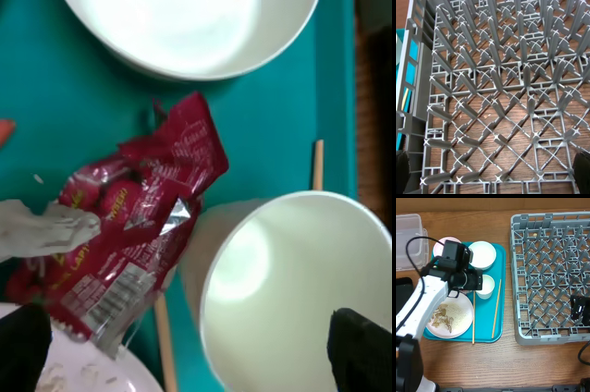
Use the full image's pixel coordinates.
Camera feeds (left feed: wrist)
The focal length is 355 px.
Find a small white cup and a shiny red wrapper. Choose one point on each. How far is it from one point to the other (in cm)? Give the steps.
Small white cup: pixel (298, 289), depth ~ 16.6 cm
Shiny red wrapper: pixel (136, 228), depth ~ 16.4 cm
Offset in the image plane ~ 8.1 cm
Depth offset = 16.6 - 16.4 = 0.2 cm
Total distance = sqrt(offset in the image plane**2 + depth offset**2) = sqrt(8.1**2 + 0.2**2) = 8.1 cm
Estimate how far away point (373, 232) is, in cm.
12.3
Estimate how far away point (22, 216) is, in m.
0.150
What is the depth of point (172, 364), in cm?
19.0
